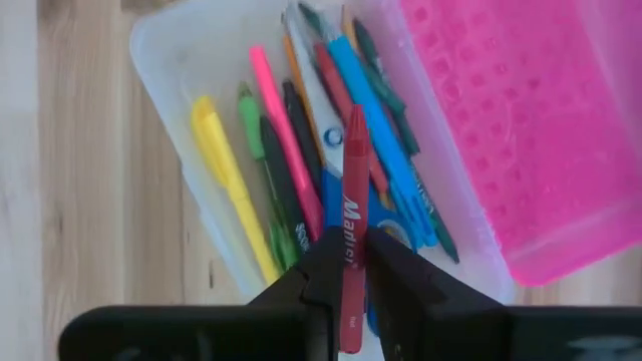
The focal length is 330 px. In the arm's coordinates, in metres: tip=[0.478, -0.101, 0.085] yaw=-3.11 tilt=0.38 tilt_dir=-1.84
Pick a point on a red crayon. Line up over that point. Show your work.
Red crayon: at (357, 145)
Spot straight below the gripper: (325, 216)
Offset right in the image ≈ -0.002 m
Offset up in the image ≈ 0.029 m
Image right, in the arm's axes = (cos(yaw), sin(yaw)) = (cos(-3.11), sin(-3.11)) = (-1.000, -0.032)
Image up, in the arm's axes = (-sin(yaw), cos(yaw)) = (0.032, -1.000)
Move = offset right * image right + offset up * image up = -0.002 * (-1.000, -0.032) + 0.029 * (0.032, -1.000) = (0.003, -0.029) m
Target = tip + move = (0.478, -0.101) + (0.003, -0.029) = (0.481, -0.130) m
Distance to move = sqrt(0.003^2 + (-0.029)^2) = 0.029 m
Lined up already (within 0.02 m)? 0.029 >= 0.02, so no
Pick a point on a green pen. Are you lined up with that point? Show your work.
Green pen: at (282, 244)
Spot straight below the gripper: (325, 216)
Offset right in the image ≈ -0.024 m
Offset up in the image ≈ -0.017 m
Image right, in the arm's axes = (cos(yaw), sin(yaw)) = (cos(-3.11), sin(-3.11)) = (-1.000, -0.032)
Image up, in the arm's axes = (-sin(yaw), cos(yaw)) = (0.032, -1.000)
Move = offset right * image right + offset up * image up = -0.024 * (-1.000, -0.032) + (-0.017) * (0.032, -1.000) = (0.023, 0.018) m
Target = tip + move = (0.478, -0.101) + (0.023, 0.018) = (0.501, -0.083) m
Distance to move = sqrt(0.023^2 + 0.018^2) = 0.029 m
Lined up (within 0.02 m)? 0.029 >= 0.02, so no
